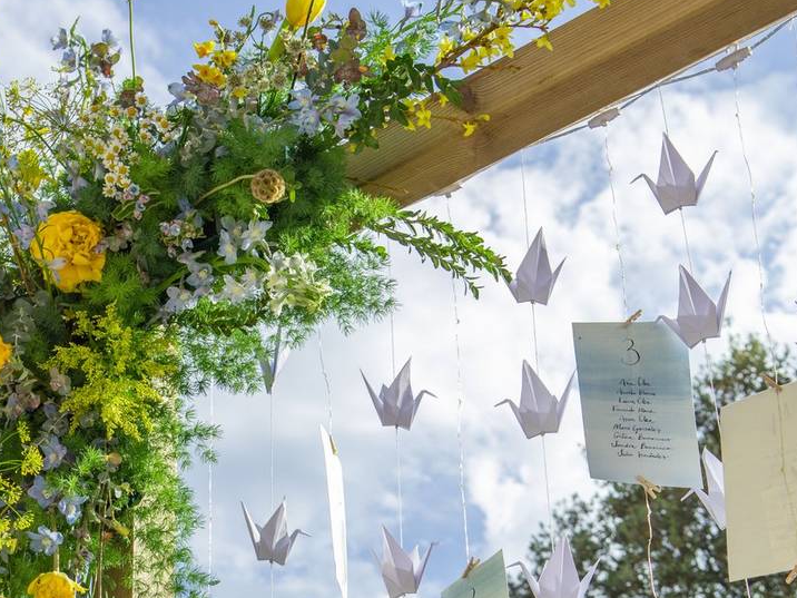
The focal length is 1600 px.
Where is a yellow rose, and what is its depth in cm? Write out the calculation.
Position in the image: (69, 248)
Edge pixels: (52, 214), (85, 281)
Size in the image = √((85 - 52)² + (281 - 214)²) = 75 px
Physical size ≈ 8.3 cm
Distance = focal length × physical size / size in the image = 1600 × 8.3 / 75 = 177.1 cm
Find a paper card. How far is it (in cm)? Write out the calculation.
Position in the image: (785, 478)
Edge pixels: (780, 571), (789, 384)
Size in the image = √((789 - 780)² + (571 - 384)²) = 187 px
Physical size ≈ 19.6 cm
Distance = focal length × physical size / size in the image = 1600 × 19.6 / 187 = 167.7 cm
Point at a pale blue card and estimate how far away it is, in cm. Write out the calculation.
Position in the image: (637, 403)
Edge pixels: (612, 323), (663, 486)
Size in the image = √((663 - 612)² + (486 - 323)²) = 171 px
Physical size ≈ 19.3 cm
Distance = focal length × physical size / size in the image = 1600 × 19.3 / 171 = 180.6 cm
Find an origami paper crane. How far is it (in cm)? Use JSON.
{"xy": [559, 581], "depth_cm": 180.3}
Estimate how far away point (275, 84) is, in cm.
181.0
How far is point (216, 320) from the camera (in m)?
1.926
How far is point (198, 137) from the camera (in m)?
1.806
